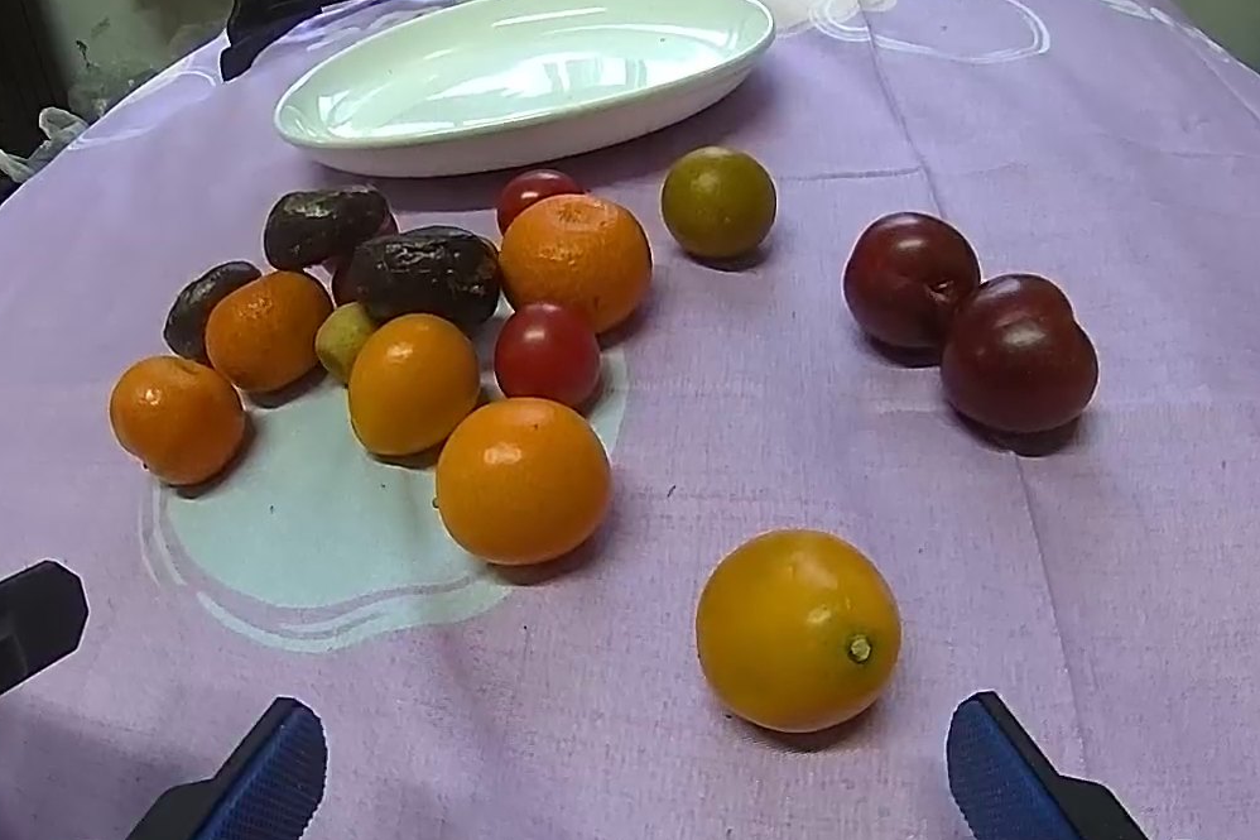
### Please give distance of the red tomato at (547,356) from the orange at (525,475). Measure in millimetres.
49 mm

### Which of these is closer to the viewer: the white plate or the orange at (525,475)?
the orange

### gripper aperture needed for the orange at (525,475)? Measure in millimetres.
39 mm

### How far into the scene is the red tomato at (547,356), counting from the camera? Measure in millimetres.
200 mm

